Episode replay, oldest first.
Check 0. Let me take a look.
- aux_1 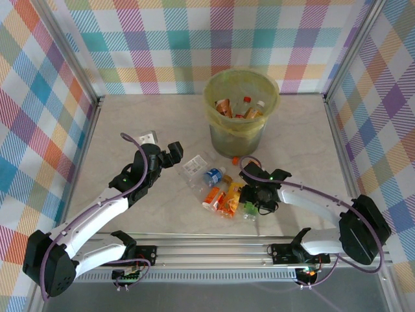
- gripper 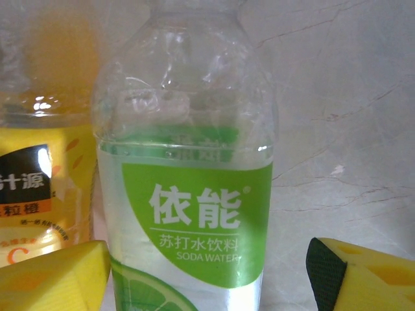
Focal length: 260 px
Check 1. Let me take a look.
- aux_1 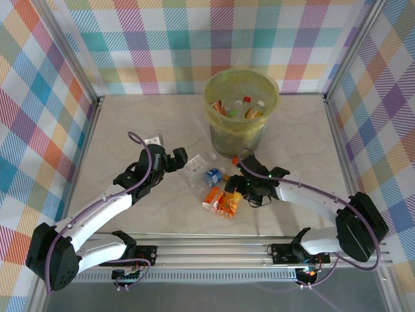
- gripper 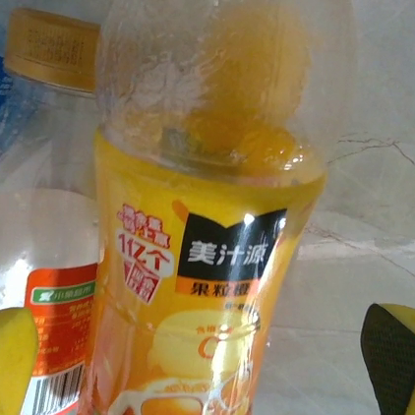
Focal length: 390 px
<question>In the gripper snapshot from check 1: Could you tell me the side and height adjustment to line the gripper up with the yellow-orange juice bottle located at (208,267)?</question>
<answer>Right by 0.2 cm, up by 1.5 cm</answer>
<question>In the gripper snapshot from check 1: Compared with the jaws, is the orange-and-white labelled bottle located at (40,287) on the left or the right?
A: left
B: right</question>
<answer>A</answer>
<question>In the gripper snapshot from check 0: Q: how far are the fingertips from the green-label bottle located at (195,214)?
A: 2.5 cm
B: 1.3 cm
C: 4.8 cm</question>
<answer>A</answer>
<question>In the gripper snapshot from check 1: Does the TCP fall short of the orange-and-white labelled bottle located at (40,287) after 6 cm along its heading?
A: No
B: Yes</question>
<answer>A</answer>
